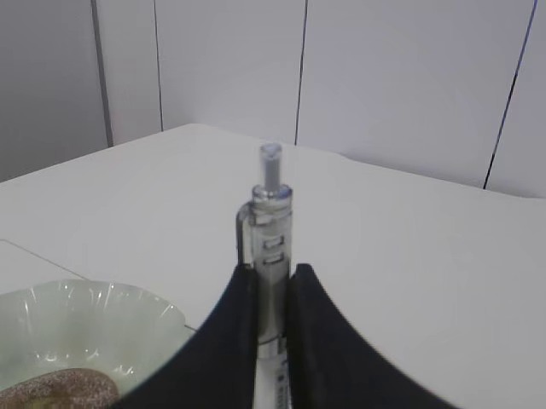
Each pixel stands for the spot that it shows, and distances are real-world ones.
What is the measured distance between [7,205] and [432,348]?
0.61 meters

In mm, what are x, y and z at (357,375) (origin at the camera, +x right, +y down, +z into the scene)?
(13, 30, 67)

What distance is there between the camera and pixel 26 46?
38.28 inches

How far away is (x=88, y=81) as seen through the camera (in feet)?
3.73

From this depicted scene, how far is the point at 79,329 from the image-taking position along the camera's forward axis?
369 mm

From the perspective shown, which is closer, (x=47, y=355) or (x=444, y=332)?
(x=47, y=355)

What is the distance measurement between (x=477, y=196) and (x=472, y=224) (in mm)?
124

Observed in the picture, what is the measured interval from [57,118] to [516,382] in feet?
3.64

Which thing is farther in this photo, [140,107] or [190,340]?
[140,107]

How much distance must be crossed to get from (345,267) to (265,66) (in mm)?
568

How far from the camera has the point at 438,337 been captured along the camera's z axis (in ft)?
1.38

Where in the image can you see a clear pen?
(269,230)

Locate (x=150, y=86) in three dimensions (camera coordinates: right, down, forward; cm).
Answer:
(-33.0, -27.1, 111.8)

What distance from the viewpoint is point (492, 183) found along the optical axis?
80.5 cm

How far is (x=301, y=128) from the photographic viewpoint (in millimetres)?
955

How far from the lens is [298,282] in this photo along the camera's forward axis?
0.10 meters

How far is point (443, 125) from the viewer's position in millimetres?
808

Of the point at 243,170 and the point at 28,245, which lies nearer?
the point at 28,245
